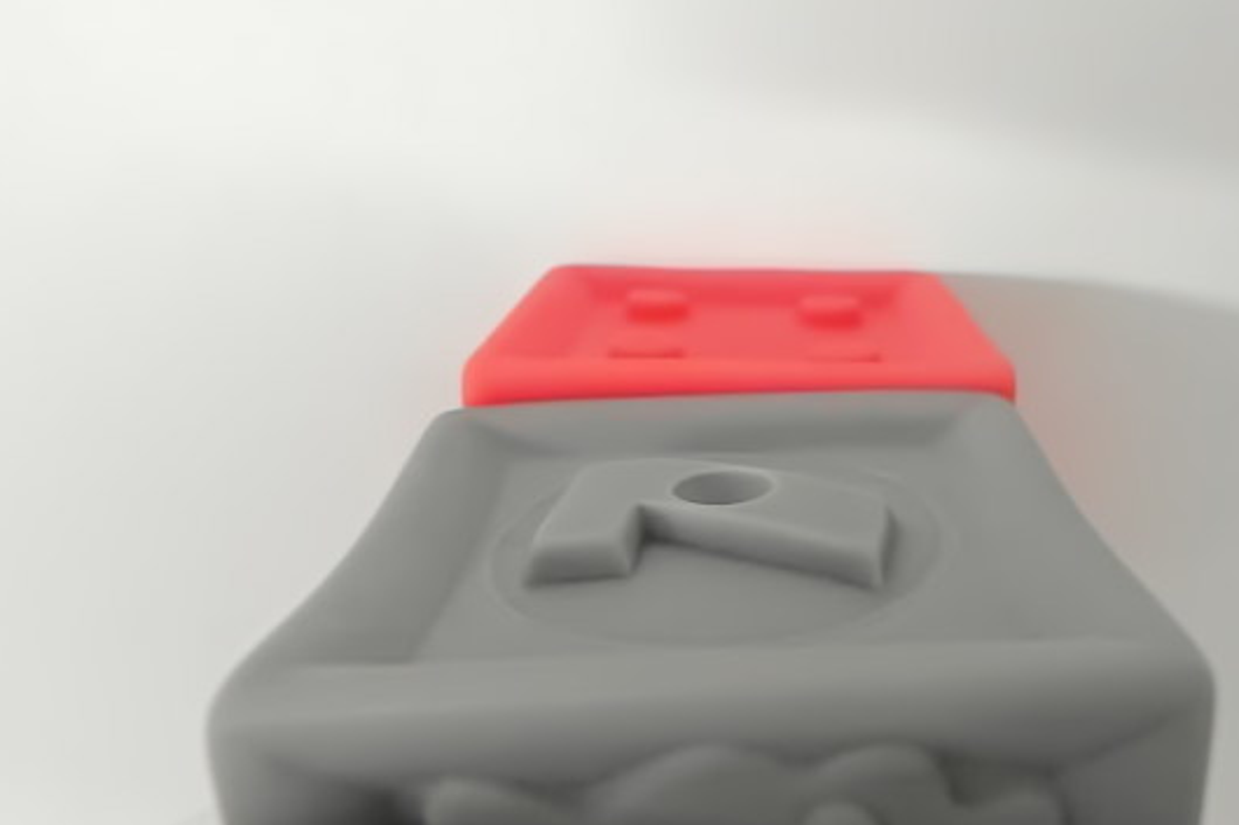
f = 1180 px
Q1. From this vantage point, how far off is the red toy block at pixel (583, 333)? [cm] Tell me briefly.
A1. 13.1 cm.

